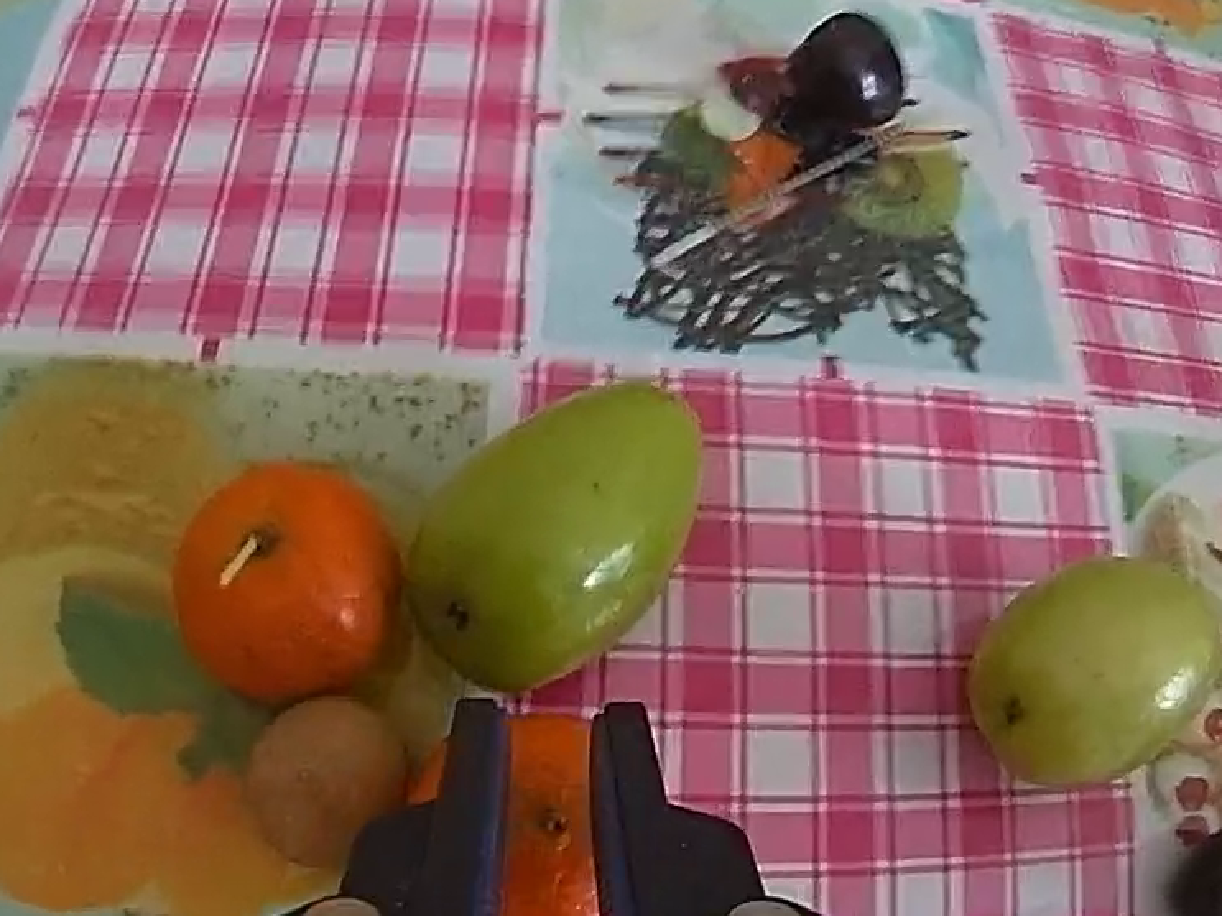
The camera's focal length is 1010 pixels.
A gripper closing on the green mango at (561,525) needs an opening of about 1.4 inches.
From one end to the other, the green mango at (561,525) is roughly 2.3 inches.
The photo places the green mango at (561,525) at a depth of 5.9 inches.
